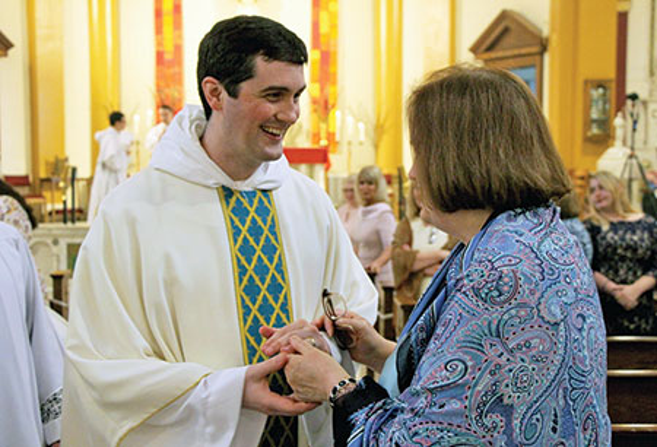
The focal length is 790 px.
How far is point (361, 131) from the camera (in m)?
14.10
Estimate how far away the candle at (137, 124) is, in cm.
1381.2
